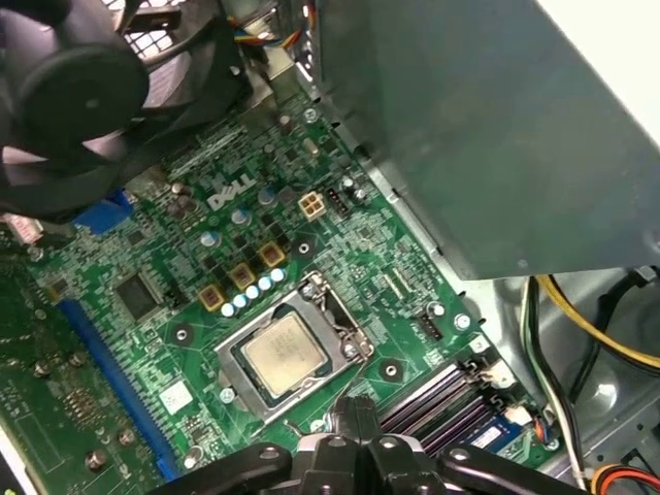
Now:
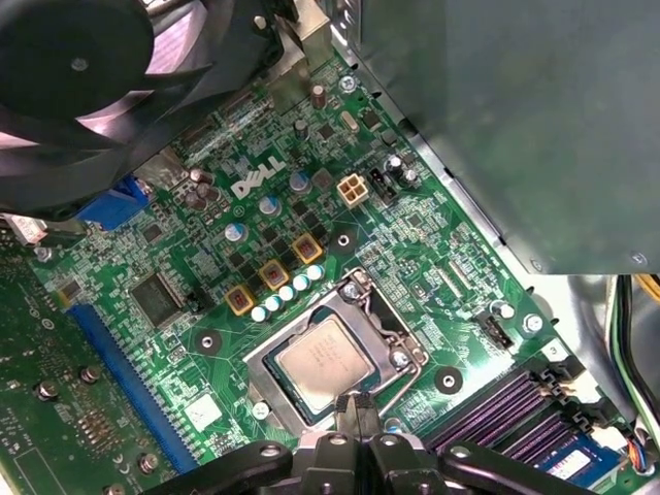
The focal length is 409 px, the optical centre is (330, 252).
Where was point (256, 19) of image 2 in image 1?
[231, 67]
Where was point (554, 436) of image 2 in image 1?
[477, 417]
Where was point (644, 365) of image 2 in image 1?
[555, 359]
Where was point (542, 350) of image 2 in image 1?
[470, 344]
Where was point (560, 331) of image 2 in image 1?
[485, 328]
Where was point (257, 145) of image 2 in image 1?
[231, 164]
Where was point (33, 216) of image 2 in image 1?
[39, 218]
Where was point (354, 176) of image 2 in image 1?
[312, 194]
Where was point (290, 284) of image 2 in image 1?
[256, 284]
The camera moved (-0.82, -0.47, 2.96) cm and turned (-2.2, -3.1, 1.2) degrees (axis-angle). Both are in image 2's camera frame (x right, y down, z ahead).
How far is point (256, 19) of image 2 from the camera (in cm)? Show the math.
Same point in image 1: (231, 67)
Lens distortion: small
Without the rotation = (231, 67) rotated by (2.2, 3.1, -1.2) degrees = (249, 52)
Disparity in y = 52 - 19 = 33 px
Pixels from centre = 52 - 252 = -200 px
Depth = (focal length * move down - pixels from centre * move ahead) / disparity = (409 * (-0.47) - (-200) * 2.96) / 33 = (-192.23 - (-592)) / 33 = 399.77 / 33 = 12.1 cm
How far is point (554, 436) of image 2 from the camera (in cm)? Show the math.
Same point in image 1: (477, 417)
Lens distortion: small
Without the rotation = (477, 417) rotated by (2.2, 3.1, -1.2) degrees = (503, 399)
Disparity in x = 503 - 554 = -51 px
Pixels from centre = 503 - 330 = 173 px
Depth = (focal length * move right - pixels from centre * move ahead) / disparity = (409 * (-0.82) - 173 * 2.96) / (-51) = (-335.38 - 512.08) / (-51) = -847.46 / (-51) = 16.6 cm
